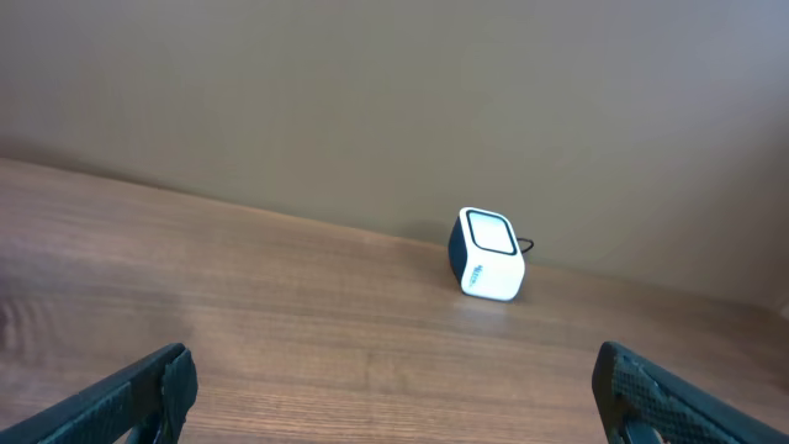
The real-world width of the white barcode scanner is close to 11.3 centimeters.
